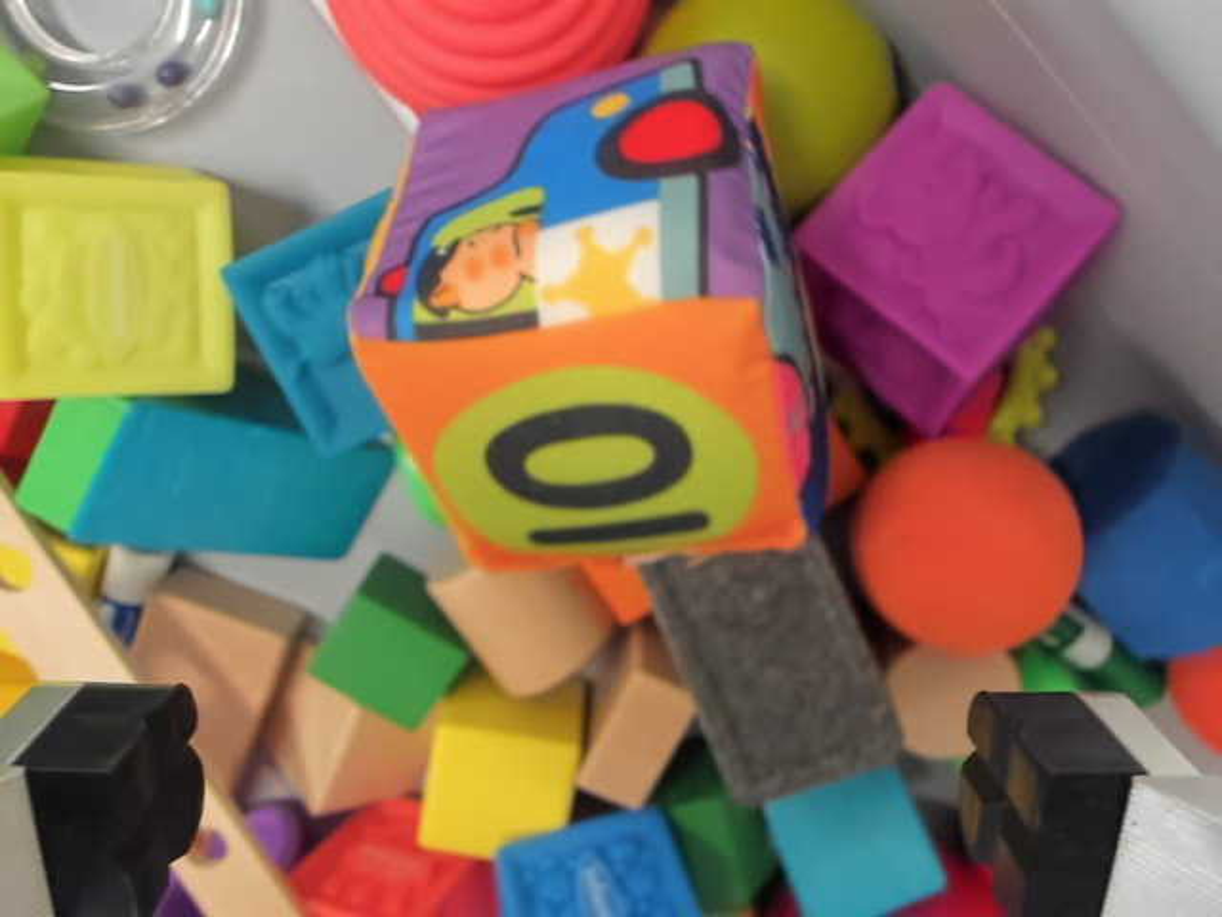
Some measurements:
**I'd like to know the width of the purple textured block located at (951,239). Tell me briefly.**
70 mm

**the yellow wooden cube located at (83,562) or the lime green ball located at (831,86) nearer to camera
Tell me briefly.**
The lime green ball.

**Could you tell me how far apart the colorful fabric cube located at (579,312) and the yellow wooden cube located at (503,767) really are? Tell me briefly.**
183 mm or so.

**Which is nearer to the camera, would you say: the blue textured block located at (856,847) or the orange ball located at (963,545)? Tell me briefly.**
Should be the orange ball.

